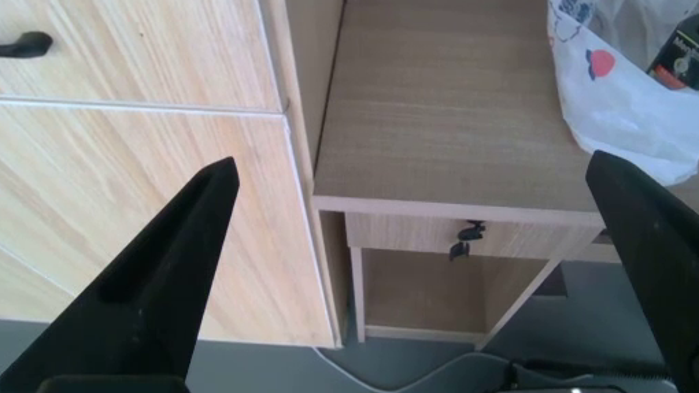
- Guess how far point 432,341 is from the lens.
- Around 106.6 cm.
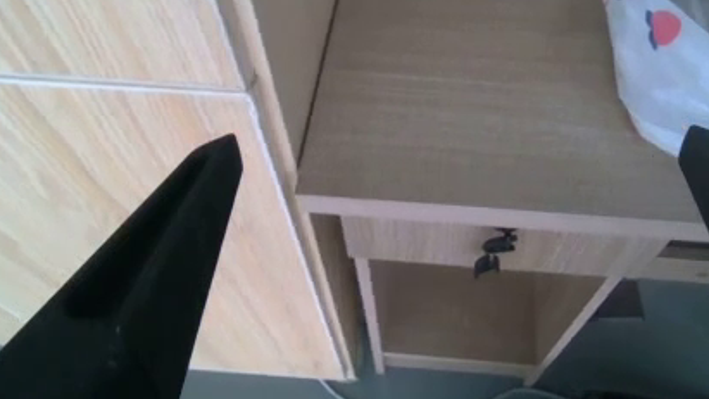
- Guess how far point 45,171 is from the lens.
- Around 47.5 cm.
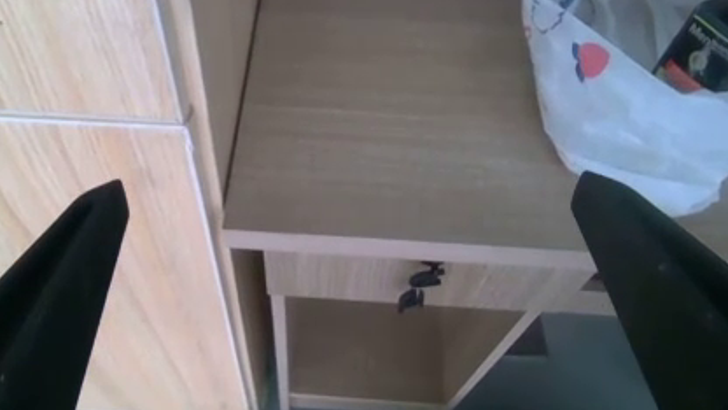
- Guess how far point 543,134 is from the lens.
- Around 52.8 cm.
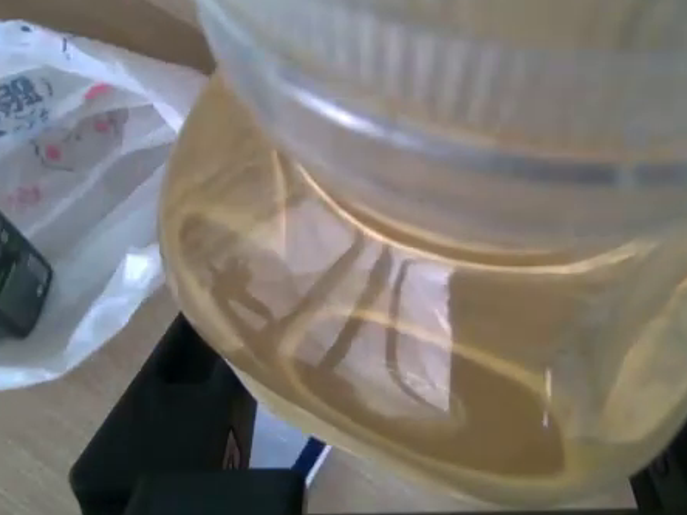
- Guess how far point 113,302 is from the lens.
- Around 32.4 cm.
